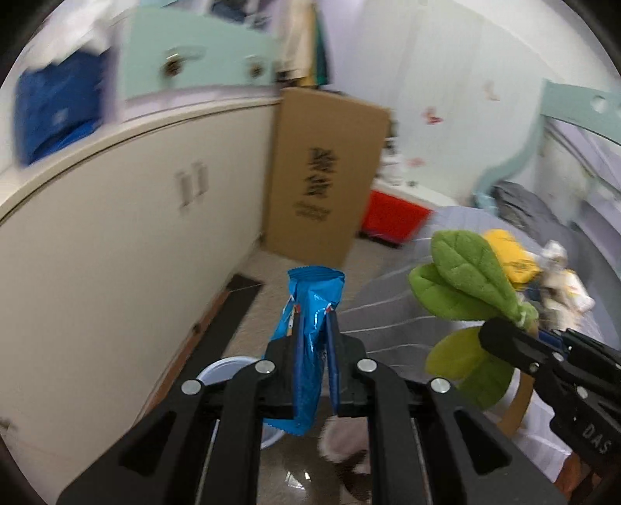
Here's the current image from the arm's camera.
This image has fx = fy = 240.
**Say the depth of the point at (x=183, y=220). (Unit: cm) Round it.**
58

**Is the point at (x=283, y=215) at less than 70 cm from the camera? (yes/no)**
no

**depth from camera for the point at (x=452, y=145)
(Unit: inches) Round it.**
50

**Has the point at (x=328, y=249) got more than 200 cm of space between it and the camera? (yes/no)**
no

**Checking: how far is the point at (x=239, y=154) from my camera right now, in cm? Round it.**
73

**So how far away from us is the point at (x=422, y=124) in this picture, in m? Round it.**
1.25

